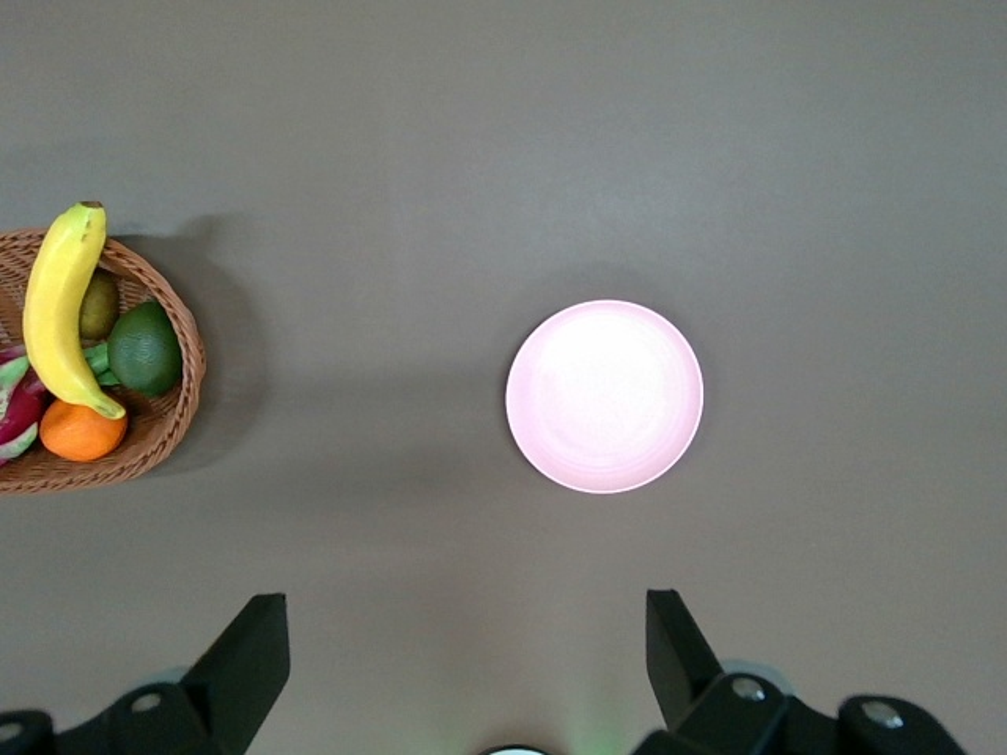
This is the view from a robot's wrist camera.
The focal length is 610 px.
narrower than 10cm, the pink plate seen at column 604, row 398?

no

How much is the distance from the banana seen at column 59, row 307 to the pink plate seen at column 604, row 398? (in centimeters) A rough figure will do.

51cm

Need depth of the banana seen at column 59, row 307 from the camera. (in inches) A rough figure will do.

21in

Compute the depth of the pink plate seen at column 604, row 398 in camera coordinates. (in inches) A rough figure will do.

25in

